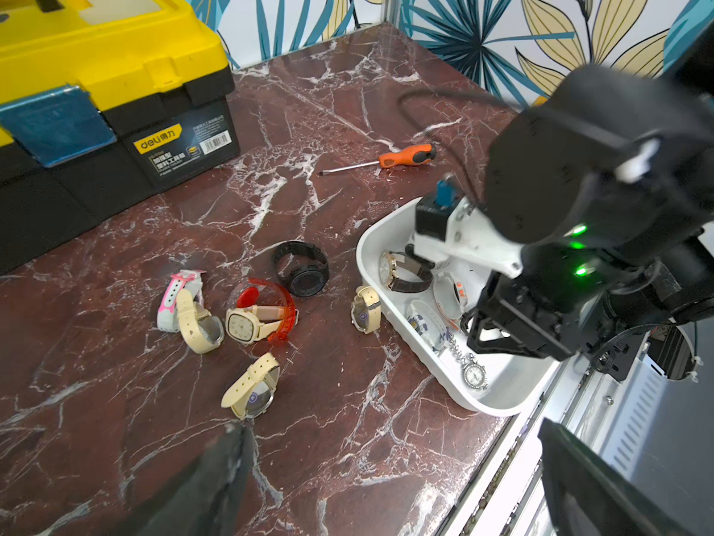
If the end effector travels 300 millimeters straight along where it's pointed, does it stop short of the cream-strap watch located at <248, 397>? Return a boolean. false
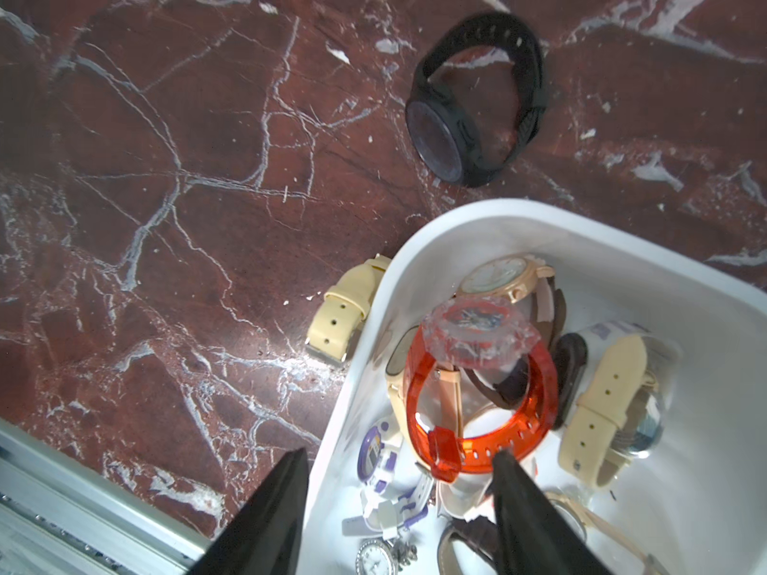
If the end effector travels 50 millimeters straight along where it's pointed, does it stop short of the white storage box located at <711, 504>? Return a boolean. false
